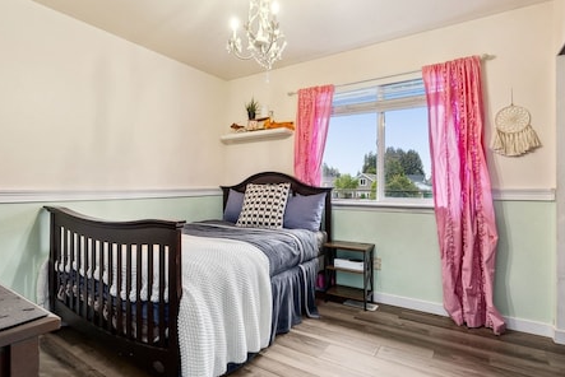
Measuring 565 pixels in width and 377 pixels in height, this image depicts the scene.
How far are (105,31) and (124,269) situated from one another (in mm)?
2166

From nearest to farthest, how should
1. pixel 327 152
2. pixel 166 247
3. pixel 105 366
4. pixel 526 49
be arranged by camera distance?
pixel 166 247 → pixel 105 366 → pixel 526 49 → pixel 327 152

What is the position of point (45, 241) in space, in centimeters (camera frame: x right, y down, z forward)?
(-182, 41, 237)

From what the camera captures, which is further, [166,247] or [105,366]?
[105,366]

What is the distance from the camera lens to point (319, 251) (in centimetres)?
304

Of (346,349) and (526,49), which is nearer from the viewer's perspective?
(346,349)

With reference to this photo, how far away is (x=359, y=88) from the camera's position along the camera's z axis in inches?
129

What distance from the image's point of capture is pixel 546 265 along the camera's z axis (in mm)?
2530

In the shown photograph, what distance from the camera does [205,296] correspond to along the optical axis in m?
1.62

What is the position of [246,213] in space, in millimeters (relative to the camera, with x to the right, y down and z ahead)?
(-371, 249, 3233)

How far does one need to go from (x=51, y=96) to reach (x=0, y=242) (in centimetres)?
114

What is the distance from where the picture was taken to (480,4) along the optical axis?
2.55 meters

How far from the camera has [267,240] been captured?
95.6 inches

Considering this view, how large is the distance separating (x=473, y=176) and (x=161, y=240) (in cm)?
235

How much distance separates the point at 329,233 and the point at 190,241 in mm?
1567

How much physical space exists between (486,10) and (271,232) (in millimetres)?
2393

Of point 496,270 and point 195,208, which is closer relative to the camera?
point 496,270

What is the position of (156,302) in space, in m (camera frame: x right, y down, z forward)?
(-0.65, 0.58, 1.62)

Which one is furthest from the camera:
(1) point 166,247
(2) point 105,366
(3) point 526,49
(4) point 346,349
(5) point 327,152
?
(5) point 327,152

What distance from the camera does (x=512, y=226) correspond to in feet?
8.67

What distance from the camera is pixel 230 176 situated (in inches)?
161

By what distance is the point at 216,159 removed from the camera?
4004mm

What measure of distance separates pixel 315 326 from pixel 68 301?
1.79 metres
